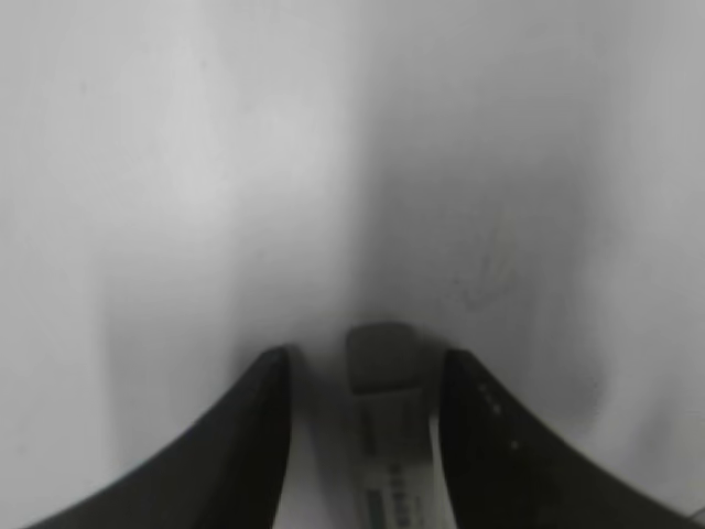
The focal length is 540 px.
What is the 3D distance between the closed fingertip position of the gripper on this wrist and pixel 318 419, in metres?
0.01

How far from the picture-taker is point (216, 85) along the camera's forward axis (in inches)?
4.05

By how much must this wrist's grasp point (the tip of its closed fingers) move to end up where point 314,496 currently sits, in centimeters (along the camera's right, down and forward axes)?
(-1.2, 2.9, 1.2)

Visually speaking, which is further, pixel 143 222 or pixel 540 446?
pixel 143 222

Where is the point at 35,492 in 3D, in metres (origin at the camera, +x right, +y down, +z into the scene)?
(-0.078, 0.060, 0.134)

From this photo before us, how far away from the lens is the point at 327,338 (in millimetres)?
119

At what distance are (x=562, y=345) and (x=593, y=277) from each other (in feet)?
0.05

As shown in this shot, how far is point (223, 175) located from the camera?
108mm

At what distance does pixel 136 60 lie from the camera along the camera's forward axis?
10.2 centimetres

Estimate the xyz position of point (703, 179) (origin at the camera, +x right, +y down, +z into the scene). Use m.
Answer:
(0.068, -0.013, 0.107)

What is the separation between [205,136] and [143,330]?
0.149ft

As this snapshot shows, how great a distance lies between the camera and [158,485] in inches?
2.76

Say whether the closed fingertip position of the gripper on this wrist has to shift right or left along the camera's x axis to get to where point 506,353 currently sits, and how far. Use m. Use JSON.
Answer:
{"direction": "right", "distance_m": 0.032}

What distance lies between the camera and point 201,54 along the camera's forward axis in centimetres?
10.1

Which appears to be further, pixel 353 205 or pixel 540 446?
pixel 353 205

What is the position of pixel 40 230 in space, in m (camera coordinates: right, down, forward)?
(-0.064, -0.003, 0.113)

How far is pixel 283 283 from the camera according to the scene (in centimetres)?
11.5

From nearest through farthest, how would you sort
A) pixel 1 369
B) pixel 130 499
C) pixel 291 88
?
pixel 130 499 → pixel 291 88 → pixel 1 369

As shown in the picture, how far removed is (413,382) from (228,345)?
0.136ft

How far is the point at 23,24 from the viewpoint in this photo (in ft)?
0.33

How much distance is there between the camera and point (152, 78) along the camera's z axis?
103 mm

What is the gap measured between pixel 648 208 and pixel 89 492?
0.14 meters

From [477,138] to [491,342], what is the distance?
45 millimetres

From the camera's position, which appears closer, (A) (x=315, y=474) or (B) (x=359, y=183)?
(B) (x=359, y=183)

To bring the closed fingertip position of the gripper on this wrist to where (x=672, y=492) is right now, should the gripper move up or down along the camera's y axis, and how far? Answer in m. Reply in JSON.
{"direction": "down", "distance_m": 0.027}

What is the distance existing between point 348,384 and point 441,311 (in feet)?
0.09

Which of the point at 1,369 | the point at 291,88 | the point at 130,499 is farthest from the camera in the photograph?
the point at 1,369
